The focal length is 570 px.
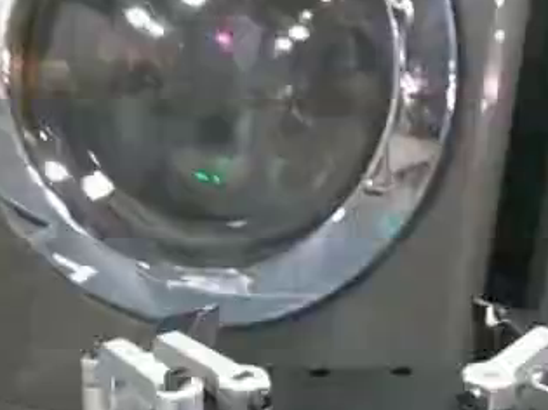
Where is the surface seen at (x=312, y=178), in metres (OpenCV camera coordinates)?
(0.044, -0.031, 0.643)

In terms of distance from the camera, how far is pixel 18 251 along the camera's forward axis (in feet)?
2.33

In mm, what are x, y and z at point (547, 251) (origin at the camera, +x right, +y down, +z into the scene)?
(307, 52, 617)

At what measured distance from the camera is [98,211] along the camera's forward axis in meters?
0.69

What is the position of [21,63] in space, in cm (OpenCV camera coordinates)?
(-29.8, -16.9, 68.9)

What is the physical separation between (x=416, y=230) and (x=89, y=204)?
1.264 feet

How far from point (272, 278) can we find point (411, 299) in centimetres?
17.6

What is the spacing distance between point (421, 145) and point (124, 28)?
0.38 meters

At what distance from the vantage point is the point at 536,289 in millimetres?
626

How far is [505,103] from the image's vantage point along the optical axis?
2.015ft

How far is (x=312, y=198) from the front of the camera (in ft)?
2.08

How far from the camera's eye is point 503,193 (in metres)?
0.66

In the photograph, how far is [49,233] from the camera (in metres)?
0.68

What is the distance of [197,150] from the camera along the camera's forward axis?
69.5cm

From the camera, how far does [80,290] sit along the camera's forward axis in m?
0.68

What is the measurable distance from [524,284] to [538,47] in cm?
27.6

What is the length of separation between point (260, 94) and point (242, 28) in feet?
0.26

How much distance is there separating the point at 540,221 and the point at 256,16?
0.41 m
